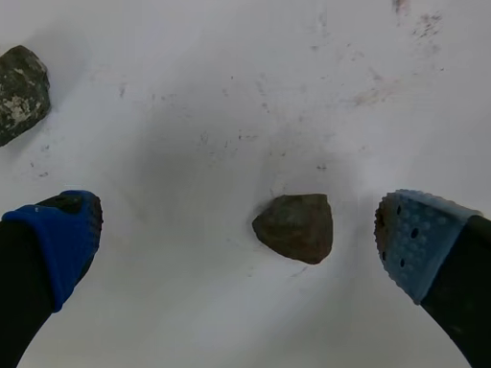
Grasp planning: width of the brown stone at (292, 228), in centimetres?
Somewhere near 2.5cm.

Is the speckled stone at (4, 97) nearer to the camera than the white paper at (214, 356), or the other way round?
The speckled stone is nearer the lens.

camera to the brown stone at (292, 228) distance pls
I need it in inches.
About 4.4in.

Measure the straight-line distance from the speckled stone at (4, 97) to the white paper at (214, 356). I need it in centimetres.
Around 12.5cm, point to point.

